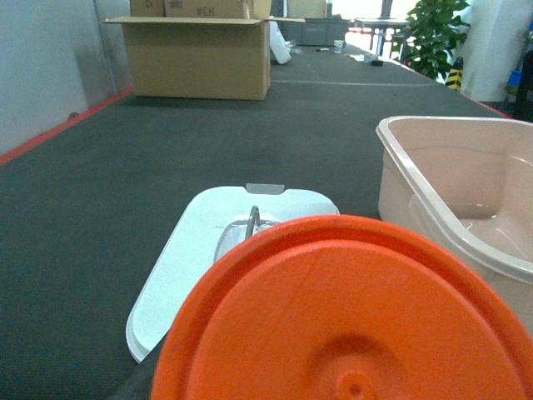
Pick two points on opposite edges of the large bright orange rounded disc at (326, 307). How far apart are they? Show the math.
Real size: about 6.9 cm
Endpoints: (181, 307), (507, 307)
Size in pixels = 507 - 181 = 326 px
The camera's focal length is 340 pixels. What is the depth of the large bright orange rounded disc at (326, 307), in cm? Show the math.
Distance from the camera = focal length * real size / size in pixels = 340 * 6.9 / 326 = 7.2 cm
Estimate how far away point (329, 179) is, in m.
0.65
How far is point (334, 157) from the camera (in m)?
0.74
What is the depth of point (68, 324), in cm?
34.7
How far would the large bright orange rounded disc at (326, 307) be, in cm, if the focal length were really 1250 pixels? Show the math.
Distance from the camera = focal length * real size / size in pixels = 1250 * 6.9 / 326 = 26.5 cm
